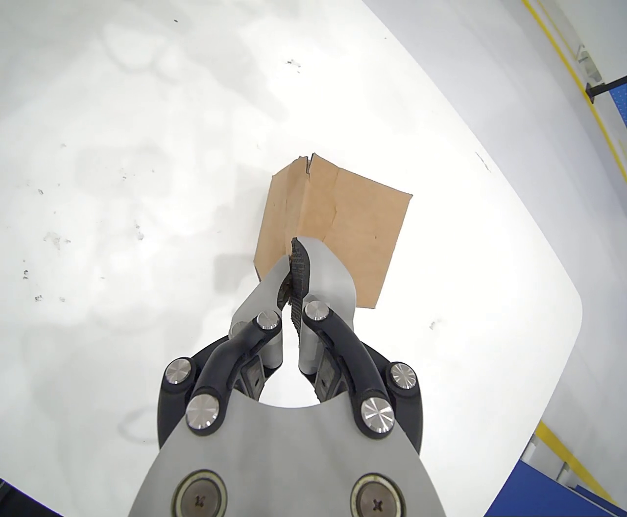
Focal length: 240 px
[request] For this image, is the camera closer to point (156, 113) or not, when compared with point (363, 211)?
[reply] no
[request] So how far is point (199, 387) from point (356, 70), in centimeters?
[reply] approx. 31.8 cm
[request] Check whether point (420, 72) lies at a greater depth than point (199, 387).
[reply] yes
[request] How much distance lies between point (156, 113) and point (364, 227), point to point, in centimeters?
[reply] approx. 20.1 cm
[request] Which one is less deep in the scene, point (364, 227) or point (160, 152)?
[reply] point (364, 227)
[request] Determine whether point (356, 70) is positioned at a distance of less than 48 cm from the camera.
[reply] yes
